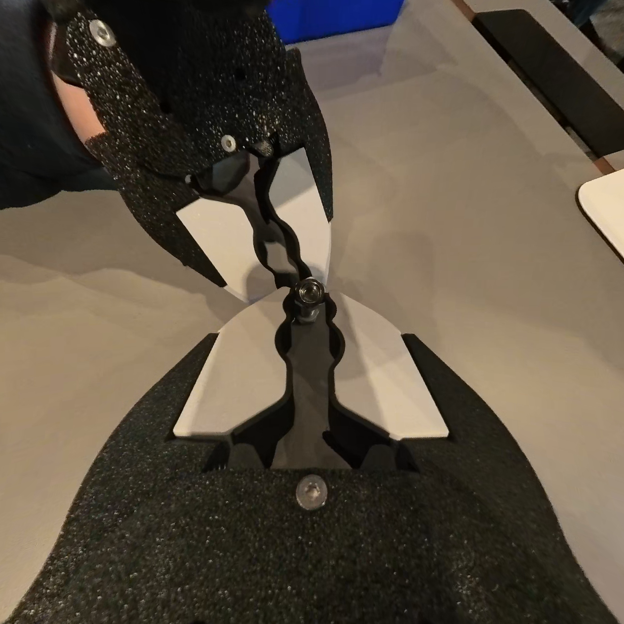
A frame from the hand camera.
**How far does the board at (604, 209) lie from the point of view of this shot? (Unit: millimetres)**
About 256 millimetres.

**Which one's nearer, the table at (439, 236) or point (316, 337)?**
Point (316, 337).

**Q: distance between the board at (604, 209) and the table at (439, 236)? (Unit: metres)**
About 0.185 metres.

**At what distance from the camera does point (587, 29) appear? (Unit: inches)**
About 64.8 inches.

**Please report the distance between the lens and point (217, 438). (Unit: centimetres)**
About 6.2 centimetres.

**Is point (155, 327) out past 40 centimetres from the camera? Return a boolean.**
False

